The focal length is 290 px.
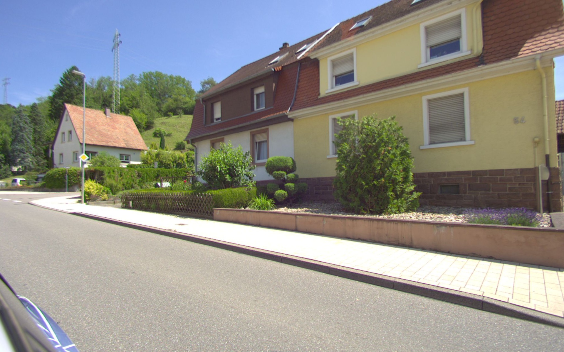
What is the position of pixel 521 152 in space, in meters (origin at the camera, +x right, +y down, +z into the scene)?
(6.56, -0.59, 7.87)

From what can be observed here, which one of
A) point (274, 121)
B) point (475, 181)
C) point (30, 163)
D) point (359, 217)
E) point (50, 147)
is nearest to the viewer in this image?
point (359, 217)

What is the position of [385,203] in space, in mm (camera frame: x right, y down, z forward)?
(2900, 745, 7874)

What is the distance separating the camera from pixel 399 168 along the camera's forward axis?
26.0 ft

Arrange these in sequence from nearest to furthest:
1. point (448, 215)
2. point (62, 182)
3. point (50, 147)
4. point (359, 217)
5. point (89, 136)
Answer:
point (359, 217) < point (448, 215) < point (62, 182) < point (89, 136) < point (50, 147)

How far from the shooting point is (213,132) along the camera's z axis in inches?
650

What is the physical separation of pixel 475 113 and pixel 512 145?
1.32m

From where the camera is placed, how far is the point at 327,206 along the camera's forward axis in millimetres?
10724

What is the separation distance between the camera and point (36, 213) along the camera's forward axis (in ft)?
46.0

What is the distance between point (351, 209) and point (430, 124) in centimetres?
406

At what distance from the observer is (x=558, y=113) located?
293 inches

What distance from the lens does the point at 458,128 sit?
9.05 metres

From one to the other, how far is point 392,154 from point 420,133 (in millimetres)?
2384

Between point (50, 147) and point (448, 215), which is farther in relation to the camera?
point (50, 147)

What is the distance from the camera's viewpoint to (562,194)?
23.9 feet

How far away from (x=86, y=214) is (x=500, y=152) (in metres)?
15.0

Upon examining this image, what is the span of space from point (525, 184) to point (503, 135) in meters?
1.39

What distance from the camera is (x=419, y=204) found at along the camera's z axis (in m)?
8.09

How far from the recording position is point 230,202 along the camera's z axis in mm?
10210

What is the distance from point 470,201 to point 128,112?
268ft

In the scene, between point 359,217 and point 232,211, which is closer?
point 359,217

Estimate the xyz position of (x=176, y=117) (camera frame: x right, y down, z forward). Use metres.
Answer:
(-26.74, -14.89, 77.90)
